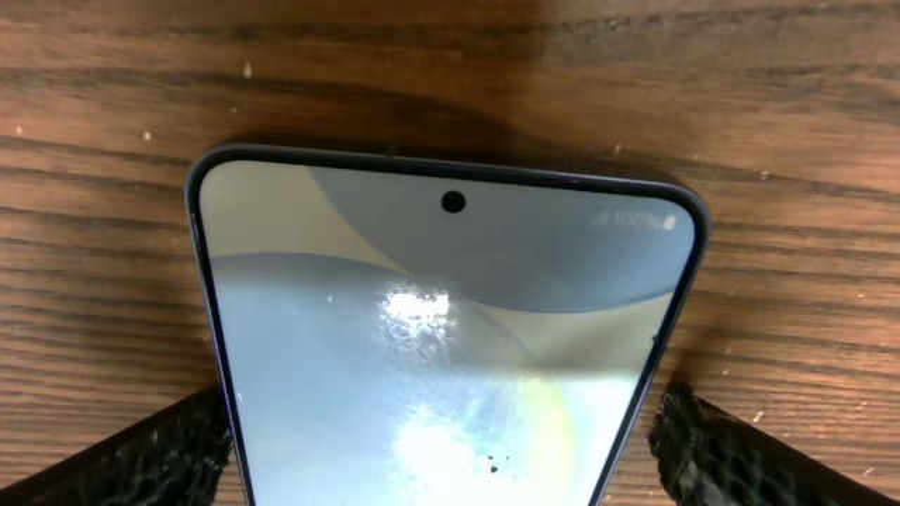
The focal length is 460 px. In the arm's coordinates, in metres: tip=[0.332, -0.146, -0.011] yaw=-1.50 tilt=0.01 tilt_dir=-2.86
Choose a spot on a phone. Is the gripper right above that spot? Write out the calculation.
Phone: at (450, 350)
Spot straight below the gripper: (446, 415)
Gap right in the image ≈ 0.000 m
Gap up in the image ≈ 0.021 m
Image right, in the arm's axes = (cos(yaw), sin(yaw)) = (cos(-1.50), sin(-1.50)) = (0.071, -0.997)
Image up, in the arm's axes = (-sin(yaw), cos(yaw)) = (0.997, 0.071)
Move = gap right × image right + gap up × image up = 0.000 × (0.071, -0.997) + 0.021 × (0.997, 0.071) = (0.021, 0.001) m
Target = tip + move = (0.332, -0.146) + (0.021, 0.001) = (0.353, -0.145) m
Length of the move = √(0.021² + 0.001²) = 0.021 m
Lined up (within 0.02 m)? 0.021 ≥ 0.02, so no
